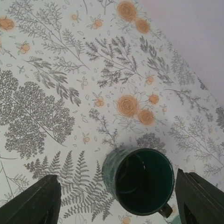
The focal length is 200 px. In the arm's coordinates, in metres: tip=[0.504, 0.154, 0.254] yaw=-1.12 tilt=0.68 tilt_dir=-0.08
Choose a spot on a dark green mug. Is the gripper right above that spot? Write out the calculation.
Dark green mug: at (143, 182)
Going straight down, the gripper lands at: (66, 154)
Error right in the image ≈ 0.127 m
Error up in the image ≈ -0.050 m
Image right, in the arm's axes = (cos(yaw), sin(yaw)) = (cos(-1.12), sin(-1.12)) = (0.436, -0.900)
Image up, in the arm's axes = (-sin(yaw), cos(yaw)) = (0.900, 0.436)
Move = error right * image right + error up * image up = 0.127 * (0.436, -0.900) + (-0.050) * (0.900, 0.436) = (0.010, -0.136) m
New position = tip + move = (0.504, 0.154) + (0.010, -0.136) = (0.514, 0.018) m
Length of the move = sqrt(0.010^2 + (-0.136)^2) = 0.136 m
Lined up (within 0.02 m)? 0.136 >= 0.02, so no
